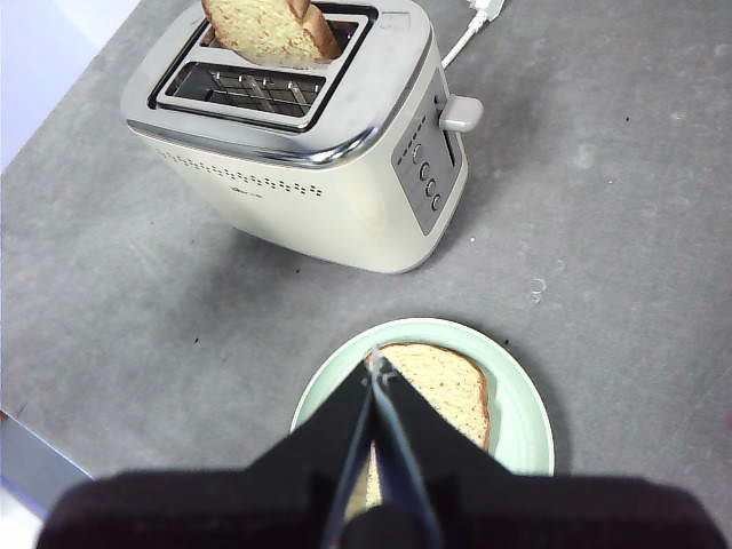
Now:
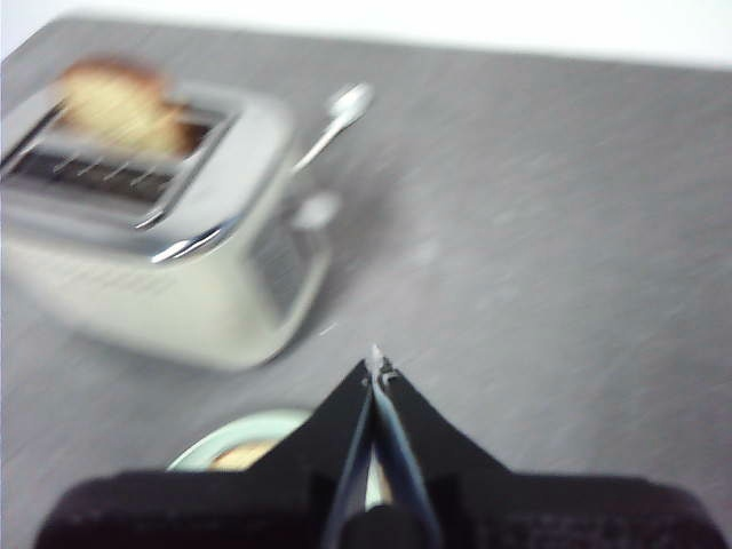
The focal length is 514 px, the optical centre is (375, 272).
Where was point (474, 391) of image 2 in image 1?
[636, 308]
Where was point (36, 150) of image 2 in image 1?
[191, 64]
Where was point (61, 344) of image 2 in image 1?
[225, 252]
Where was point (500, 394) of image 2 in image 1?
[669, 311]
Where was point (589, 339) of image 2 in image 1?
out of view
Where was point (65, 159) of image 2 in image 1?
[220, 71]
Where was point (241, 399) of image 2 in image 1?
[387, 306]
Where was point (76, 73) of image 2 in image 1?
out of view
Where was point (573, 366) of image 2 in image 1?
out of view
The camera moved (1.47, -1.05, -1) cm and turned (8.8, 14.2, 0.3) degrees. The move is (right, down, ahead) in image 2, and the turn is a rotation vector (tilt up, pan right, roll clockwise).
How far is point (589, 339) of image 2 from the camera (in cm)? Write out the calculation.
In image 1: out of view, so can't triangulate
Estimated depth ≈ 44.7 cm
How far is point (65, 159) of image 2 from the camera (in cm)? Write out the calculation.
In image 1: (220, 71)
Lens distortion: small
With the camera's turn undone = (220, 71) rotated by (-8.8, -14.2, -0.3) degrees = (78, 142)
Disparity in y = 142 - 159 = -17 px
Pixels from centre = 142 - 272 = -130 px
Depth = (focal length * move down - pixels from centre * move ahead) / disparity = (514 * (-1.05) - (-130) * (-1)) / (-17) = (-539.7 - 130) / (-17) = -669.7 / (-17) = 39.4 cm
